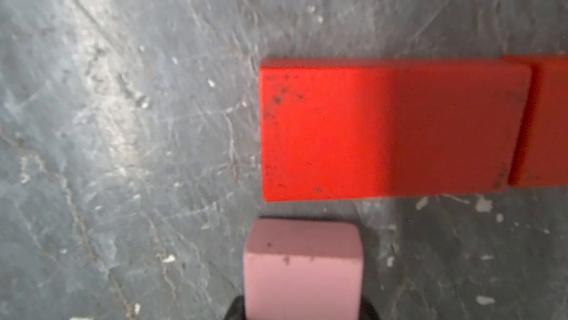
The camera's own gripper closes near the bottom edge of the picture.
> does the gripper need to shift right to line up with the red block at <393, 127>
Yes
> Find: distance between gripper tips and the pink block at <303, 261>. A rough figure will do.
1 inch
